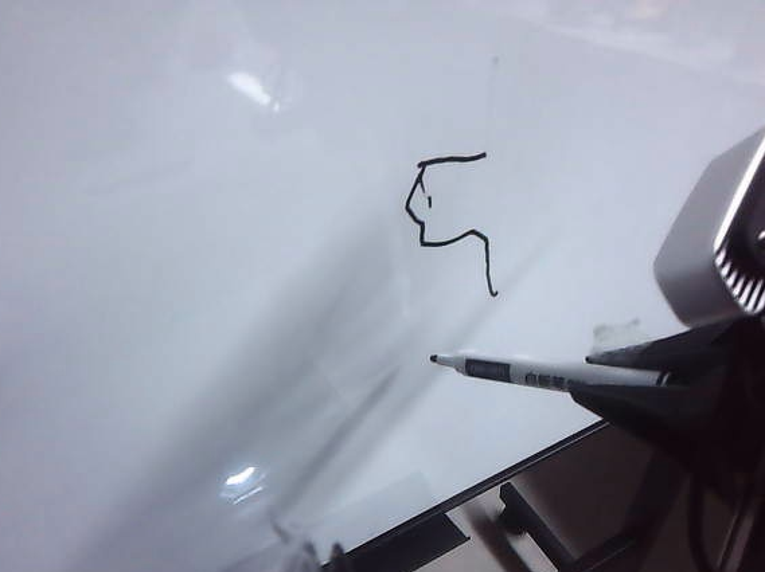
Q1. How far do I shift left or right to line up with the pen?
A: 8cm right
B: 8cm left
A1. A

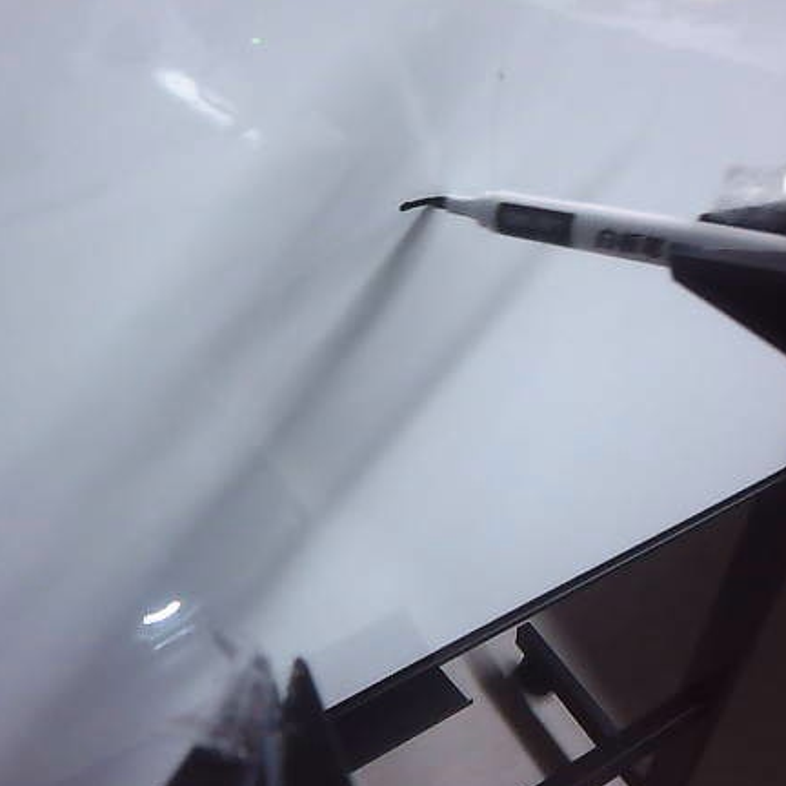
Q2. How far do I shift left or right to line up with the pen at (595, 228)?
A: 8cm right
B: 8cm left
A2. A

